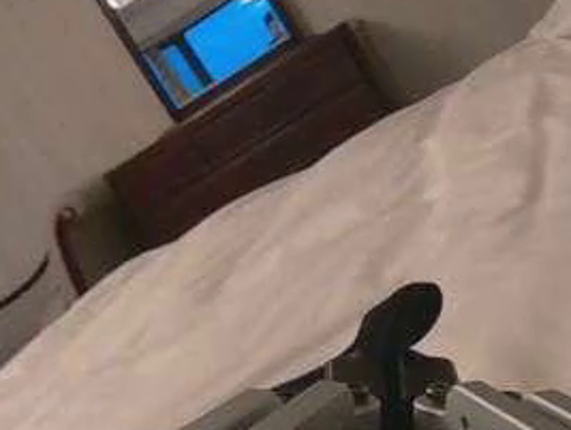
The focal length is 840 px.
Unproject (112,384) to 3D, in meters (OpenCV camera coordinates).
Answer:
(-0.162, 0.159, 0.810)

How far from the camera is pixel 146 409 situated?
2.255 ft

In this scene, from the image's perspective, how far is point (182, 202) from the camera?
11.052ft

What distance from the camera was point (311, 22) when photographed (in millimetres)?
3585

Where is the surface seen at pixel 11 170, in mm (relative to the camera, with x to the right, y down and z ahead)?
(-1266, -212, 3982)

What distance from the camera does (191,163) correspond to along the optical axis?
332.4cm

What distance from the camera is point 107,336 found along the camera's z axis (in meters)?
1.073

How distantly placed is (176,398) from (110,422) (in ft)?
0.233

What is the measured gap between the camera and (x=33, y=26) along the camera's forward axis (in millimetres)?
3797

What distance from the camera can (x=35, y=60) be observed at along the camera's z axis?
12.583 ft

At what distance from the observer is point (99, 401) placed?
0.782 m

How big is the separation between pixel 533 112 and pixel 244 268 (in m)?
0.392

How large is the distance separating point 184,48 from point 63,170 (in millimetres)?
826

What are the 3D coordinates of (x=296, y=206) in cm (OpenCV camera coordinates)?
(1.7, -1.3, 122.0)

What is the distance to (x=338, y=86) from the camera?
123.71 inches

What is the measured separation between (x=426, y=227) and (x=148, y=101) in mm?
3201

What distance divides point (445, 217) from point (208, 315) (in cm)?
27.7

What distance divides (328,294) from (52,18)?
338.7 centimetres
